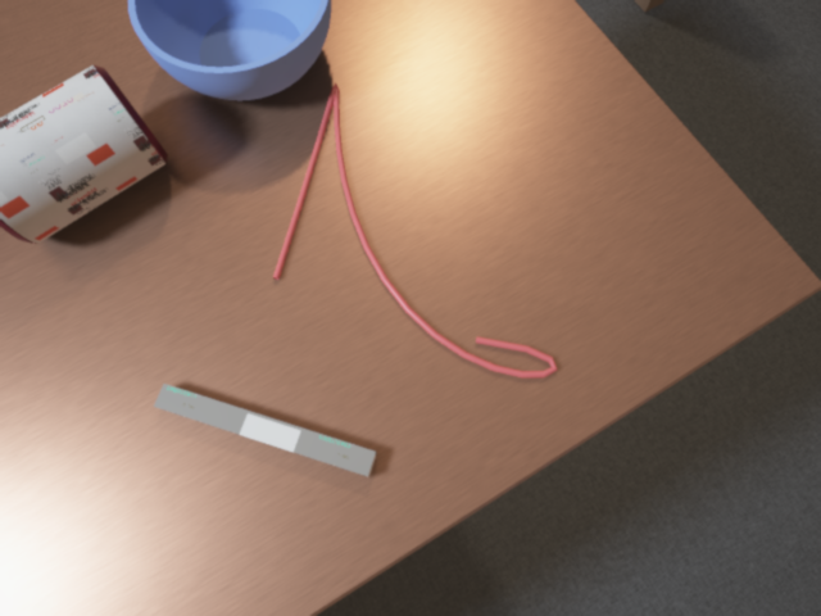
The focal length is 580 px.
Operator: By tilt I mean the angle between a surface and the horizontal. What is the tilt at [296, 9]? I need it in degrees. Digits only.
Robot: 47
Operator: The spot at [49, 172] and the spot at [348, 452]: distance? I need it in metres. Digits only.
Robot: 0.25
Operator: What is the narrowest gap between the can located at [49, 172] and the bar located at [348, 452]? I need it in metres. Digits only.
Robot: 0.13
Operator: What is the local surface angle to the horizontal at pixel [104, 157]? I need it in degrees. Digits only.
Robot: 62
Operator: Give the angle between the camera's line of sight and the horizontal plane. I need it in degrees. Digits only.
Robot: 72
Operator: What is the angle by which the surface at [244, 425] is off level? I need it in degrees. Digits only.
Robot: 0
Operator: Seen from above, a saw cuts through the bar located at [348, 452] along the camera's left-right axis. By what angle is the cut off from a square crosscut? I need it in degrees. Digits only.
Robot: 71
